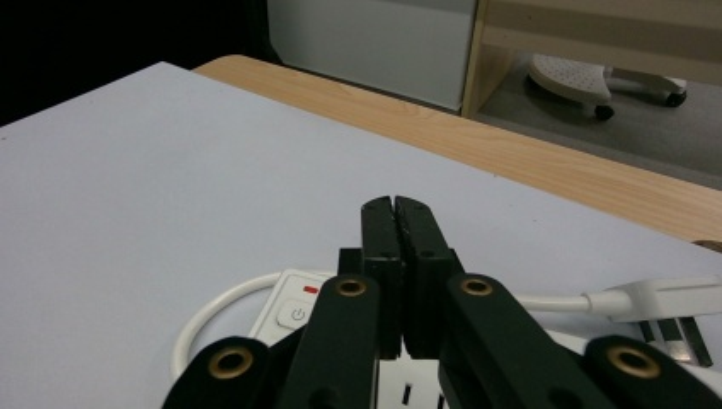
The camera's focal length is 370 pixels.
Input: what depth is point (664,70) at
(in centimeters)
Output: Measured from the camera, point (664,70) is 104.4 cm away.
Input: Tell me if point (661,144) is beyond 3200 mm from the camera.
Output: Nope
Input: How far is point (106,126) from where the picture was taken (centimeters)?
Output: Point (106,126) is at a depth of 33.7 cm.
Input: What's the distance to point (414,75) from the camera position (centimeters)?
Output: Looking through the camera, point (414,75) is about 138.5 cm away.
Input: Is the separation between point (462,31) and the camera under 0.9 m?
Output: Nope
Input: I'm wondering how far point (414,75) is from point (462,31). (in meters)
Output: The actual distance between point (462,31) and point (414,75) is close to 0.233 m.
